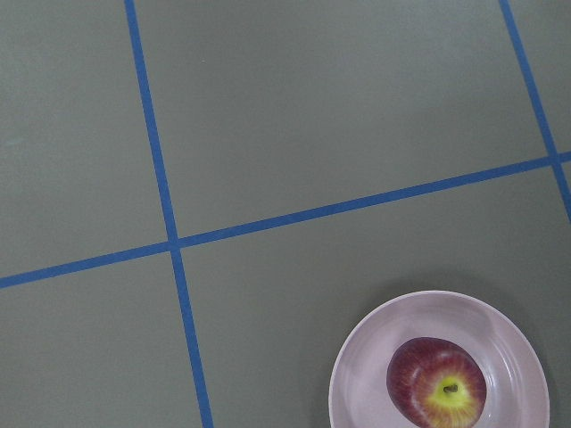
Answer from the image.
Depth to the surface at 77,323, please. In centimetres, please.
41.4 cm.
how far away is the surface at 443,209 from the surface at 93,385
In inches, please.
roughly 15.5 in
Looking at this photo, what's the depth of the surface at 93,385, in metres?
Roughly 0.406 m from the viewpoint.
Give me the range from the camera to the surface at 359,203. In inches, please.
Looks like 16.9 in.
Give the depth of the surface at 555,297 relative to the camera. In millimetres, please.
That's 414 mm.
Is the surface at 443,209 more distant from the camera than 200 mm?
Yes
